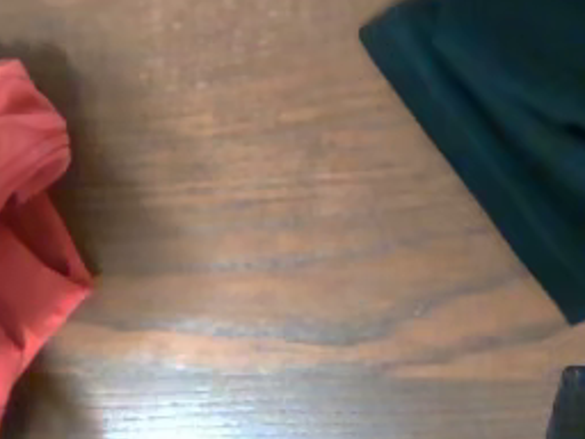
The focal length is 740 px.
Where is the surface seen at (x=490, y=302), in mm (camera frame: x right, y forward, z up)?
(82, 330, -35)

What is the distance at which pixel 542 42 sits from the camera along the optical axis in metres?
0.315

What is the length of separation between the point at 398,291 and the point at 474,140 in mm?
72

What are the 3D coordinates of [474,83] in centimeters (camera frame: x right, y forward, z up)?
(7.5, 31.8, 5.8)

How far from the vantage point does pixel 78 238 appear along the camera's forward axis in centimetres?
35.2

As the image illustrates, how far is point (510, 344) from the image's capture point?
0.328 metres

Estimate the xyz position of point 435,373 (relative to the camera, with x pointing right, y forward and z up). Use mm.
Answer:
(59, 331, -65)

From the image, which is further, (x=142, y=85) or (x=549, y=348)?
(x=142, y=85)

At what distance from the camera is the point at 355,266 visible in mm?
337

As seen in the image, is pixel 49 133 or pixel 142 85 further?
pixel 142 85

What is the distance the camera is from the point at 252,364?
1.115 ft

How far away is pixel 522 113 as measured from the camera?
0.315 meters

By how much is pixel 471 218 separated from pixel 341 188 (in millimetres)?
57

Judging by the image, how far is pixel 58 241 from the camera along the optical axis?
33.8cm

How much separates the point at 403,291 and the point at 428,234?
27 mm

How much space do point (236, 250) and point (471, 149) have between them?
0.368 ft

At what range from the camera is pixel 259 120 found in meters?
0.345

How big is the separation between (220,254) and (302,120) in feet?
0.239

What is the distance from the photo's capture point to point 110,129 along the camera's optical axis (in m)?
0.353

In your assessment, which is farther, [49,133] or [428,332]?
[428,332]

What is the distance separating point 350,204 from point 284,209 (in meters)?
0.030
